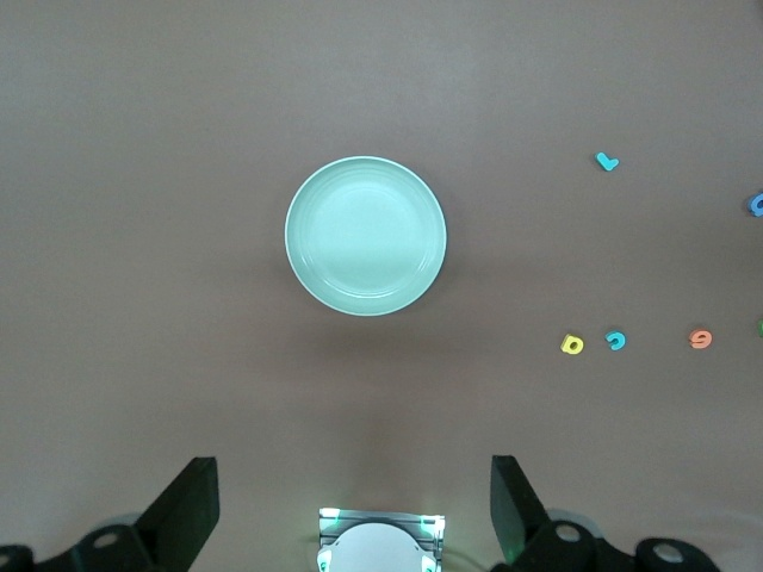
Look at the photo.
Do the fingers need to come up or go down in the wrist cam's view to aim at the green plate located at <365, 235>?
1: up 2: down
1: up
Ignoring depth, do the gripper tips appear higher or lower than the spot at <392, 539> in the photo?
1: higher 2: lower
1: higher
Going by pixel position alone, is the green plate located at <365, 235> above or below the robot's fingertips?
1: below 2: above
2: above
